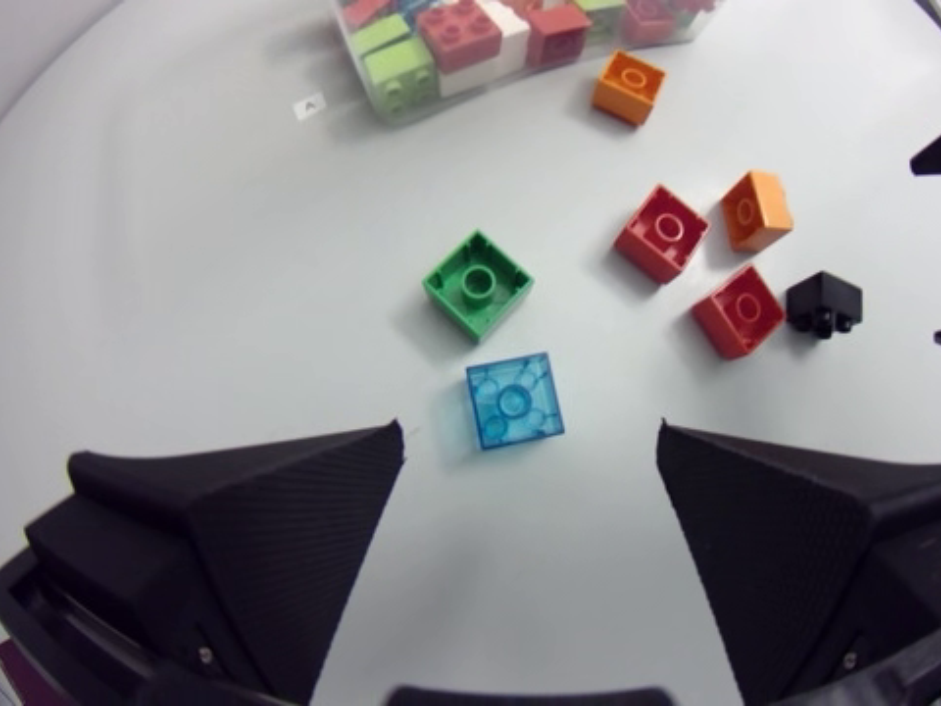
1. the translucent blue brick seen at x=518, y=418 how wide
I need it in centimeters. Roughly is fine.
3 centimeters
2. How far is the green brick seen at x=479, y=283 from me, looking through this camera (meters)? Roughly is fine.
0.18 meters
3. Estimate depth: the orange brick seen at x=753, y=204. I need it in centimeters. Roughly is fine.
19 centimeters
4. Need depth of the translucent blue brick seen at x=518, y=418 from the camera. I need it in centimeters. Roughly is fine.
16 centimeters
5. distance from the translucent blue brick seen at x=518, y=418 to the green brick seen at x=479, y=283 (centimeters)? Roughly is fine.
6 centimeters
